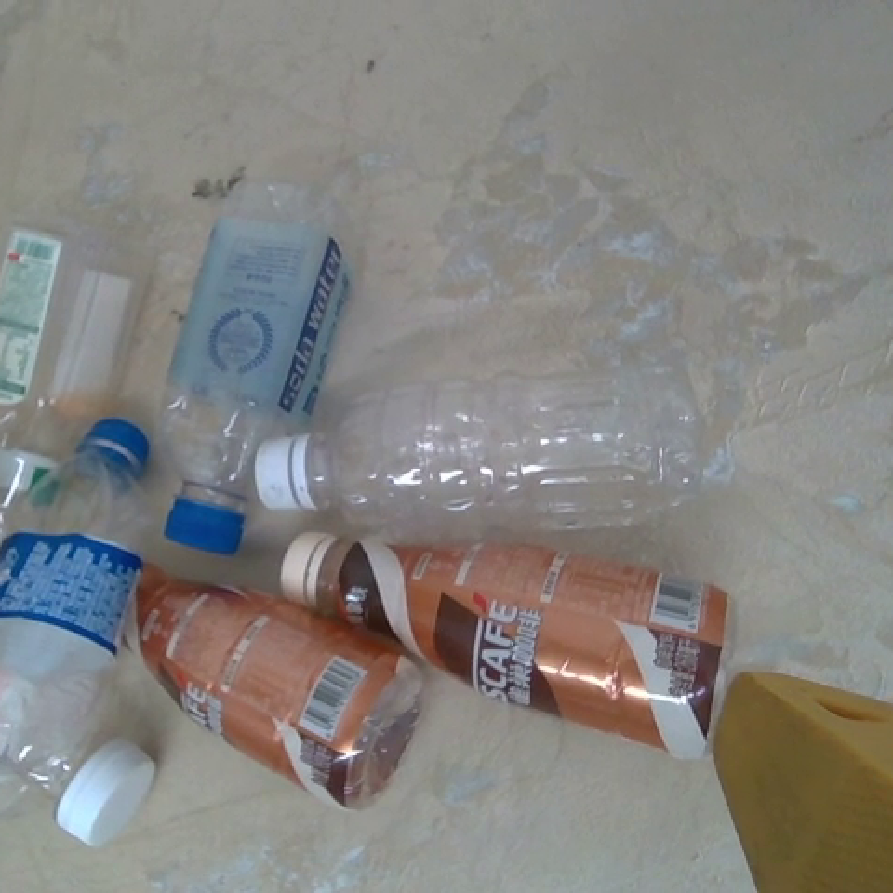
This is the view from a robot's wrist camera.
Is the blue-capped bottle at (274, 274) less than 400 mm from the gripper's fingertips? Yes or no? yes
